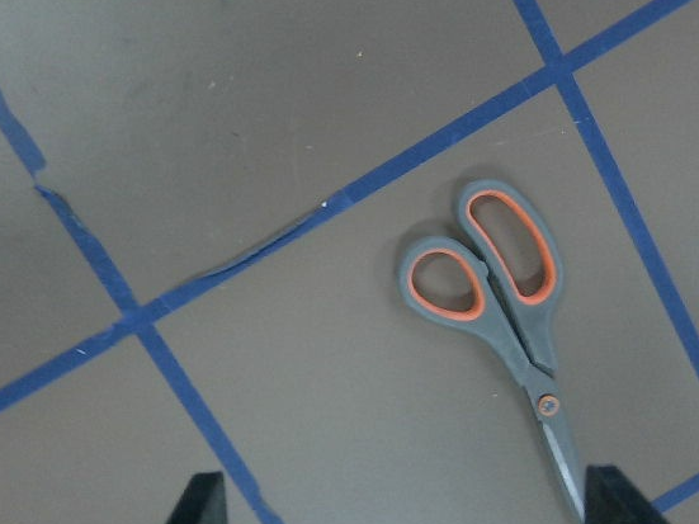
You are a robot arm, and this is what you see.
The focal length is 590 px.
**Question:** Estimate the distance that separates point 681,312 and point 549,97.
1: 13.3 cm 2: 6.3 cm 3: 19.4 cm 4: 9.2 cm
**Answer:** 1: 13.3 cm

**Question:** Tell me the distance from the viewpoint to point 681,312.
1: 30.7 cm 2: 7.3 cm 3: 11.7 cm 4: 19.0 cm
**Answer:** 1: 30.7 cm

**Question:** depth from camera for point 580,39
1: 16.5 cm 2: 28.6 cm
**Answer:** 2: 28.6 cm

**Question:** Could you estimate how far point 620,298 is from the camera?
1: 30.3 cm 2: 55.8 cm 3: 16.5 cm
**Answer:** 1: 30.3 cm

